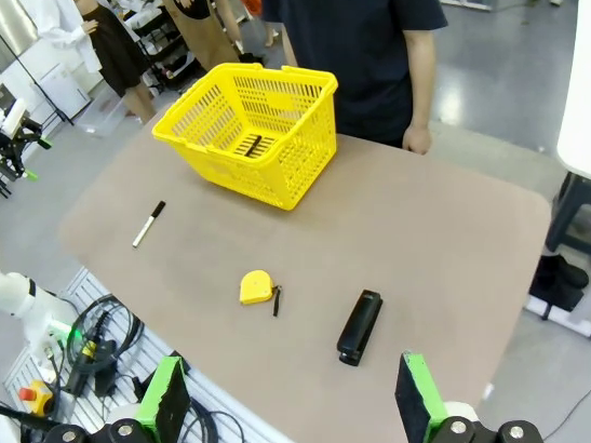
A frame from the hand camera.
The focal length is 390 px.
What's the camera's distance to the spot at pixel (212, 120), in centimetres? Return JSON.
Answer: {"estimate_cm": 92.0}
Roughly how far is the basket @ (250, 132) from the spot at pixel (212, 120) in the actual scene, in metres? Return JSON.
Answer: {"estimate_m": 0.111}
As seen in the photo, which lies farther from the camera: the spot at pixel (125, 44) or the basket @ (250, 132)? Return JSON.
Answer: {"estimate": "spot at pixel (125, 44)"}
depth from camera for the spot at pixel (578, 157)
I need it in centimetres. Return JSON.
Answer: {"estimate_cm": 68.4}
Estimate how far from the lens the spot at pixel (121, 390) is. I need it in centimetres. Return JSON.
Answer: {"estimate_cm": 82.9}
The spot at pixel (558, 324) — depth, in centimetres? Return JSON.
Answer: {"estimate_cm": 127.3}
